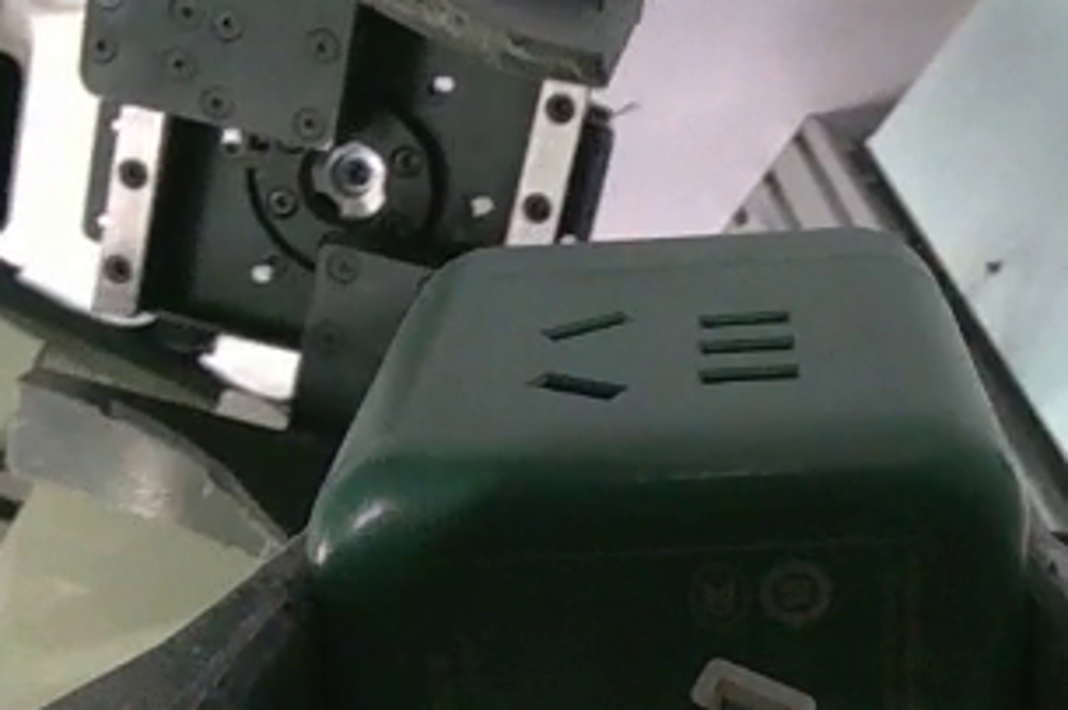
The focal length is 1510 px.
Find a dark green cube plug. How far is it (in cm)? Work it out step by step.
Location: (674, 655)
Endpoints: (322, 647), (1021, 605)
Size in the image = √((1021 − 322)² + (647 − 605)²) = 700 px
Actual size ≈ 5.3 cm
Depth = focal length × actual size ÷ size in the image = 1510 × 5.3 ÷ 700 = 11.4 cm
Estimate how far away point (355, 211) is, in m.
0.301
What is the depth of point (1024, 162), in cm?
69.8
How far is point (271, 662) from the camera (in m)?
0.105
